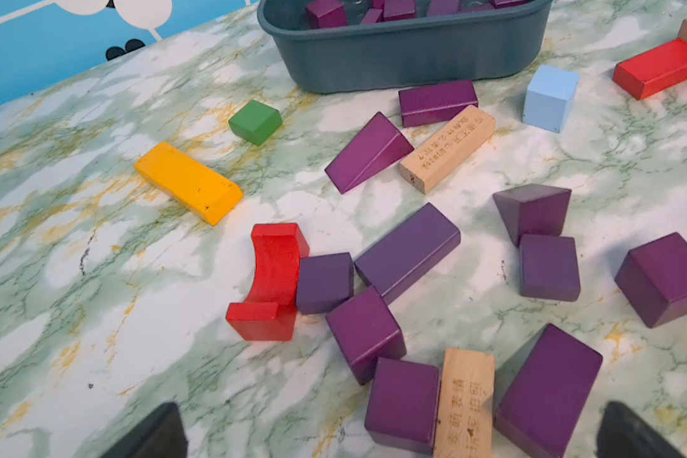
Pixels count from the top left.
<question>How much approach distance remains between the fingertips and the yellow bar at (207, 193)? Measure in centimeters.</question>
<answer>20.4 centimeters</answer>
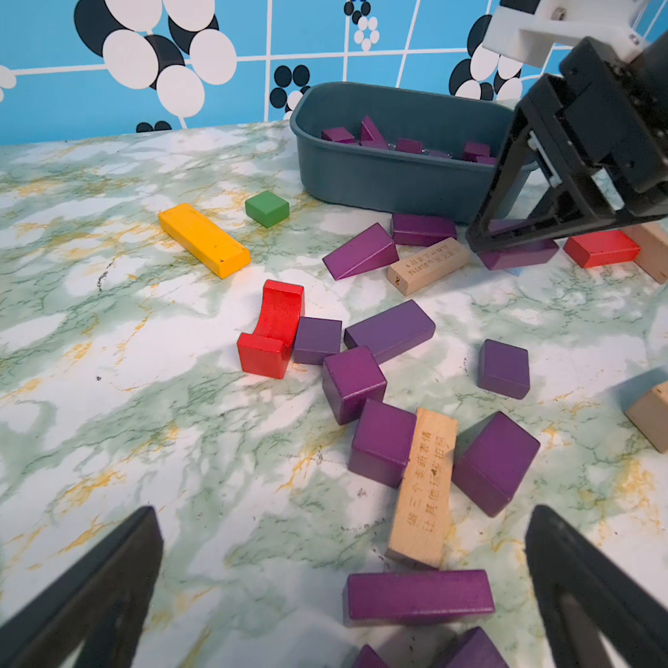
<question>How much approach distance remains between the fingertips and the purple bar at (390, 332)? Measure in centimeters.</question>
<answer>16.8 centimeters</answer>
